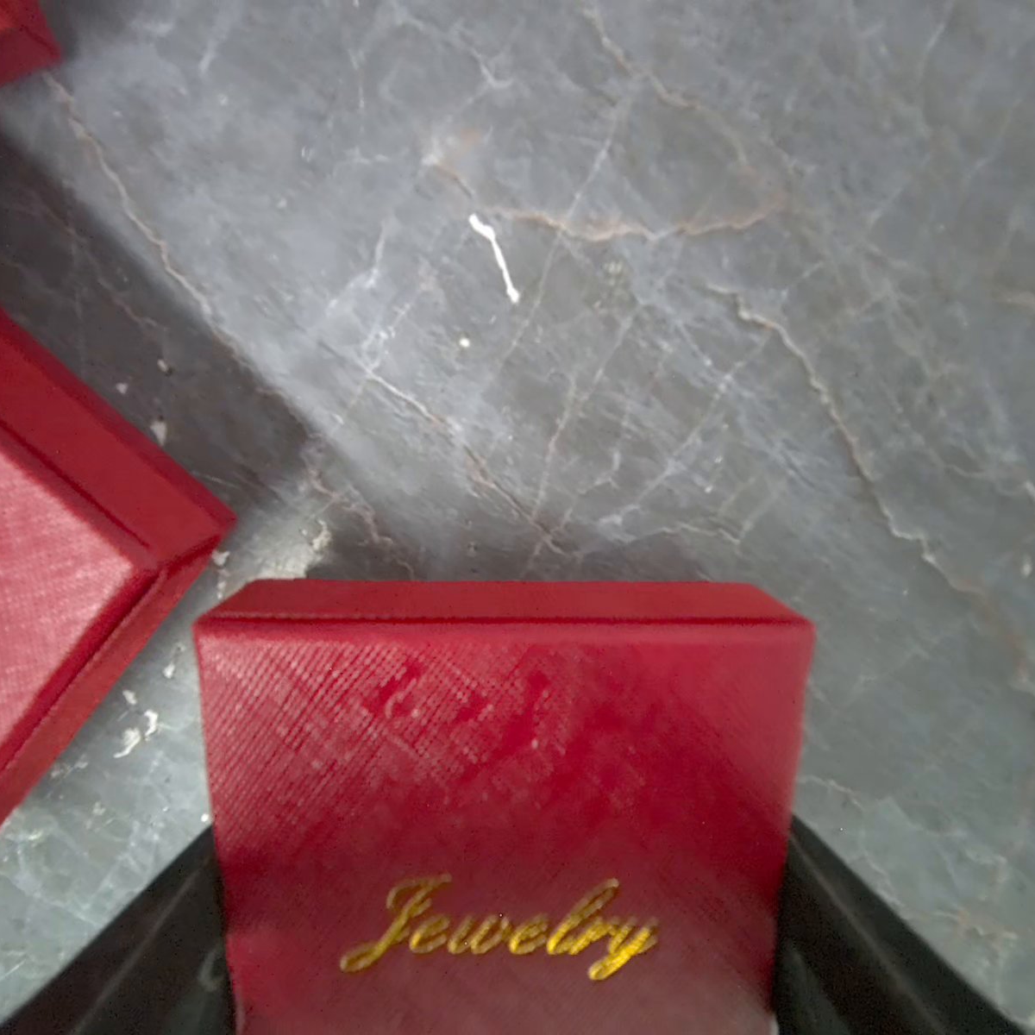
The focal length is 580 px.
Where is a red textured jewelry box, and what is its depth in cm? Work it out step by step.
Location: (501, 763)
Endpoints: (213, 807), (791, 807)
Size in the image = 791 - 213 = 578 px
True size ~ 7.9 cm
Depth = focal length * true size / size in the image = 580 * 7.9 / 578 = 7.9 cm
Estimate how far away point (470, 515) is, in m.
0.110
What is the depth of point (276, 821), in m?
0.078
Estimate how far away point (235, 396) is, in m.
0.107
